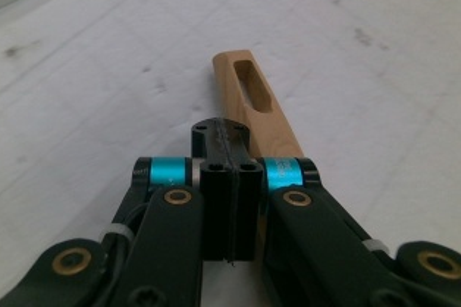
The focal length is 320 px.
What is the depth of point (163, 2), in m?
0.135
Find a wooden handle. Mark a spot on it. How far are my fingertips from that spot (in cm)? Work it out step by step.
Where the fingertips would meet: at (215, 148), depth ≈ 11.2 cm
Wooden handle: at (281, 141), depth ≈ 9.0 cm
Ahead = object depth − fingertip depth = 9.0 − 11.2 = -2.2 cm
Right of the fingertips ≈ 1.6 cm
Down from the fingertips ≈ -0.3 cm
Distance = √(ahead² + right² + down²) = √((-2.2)² + 1.6² + (-0.3)²) = 2.7 cm
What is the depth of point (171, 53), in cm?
12.6
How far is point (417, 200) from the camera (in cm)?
11.2
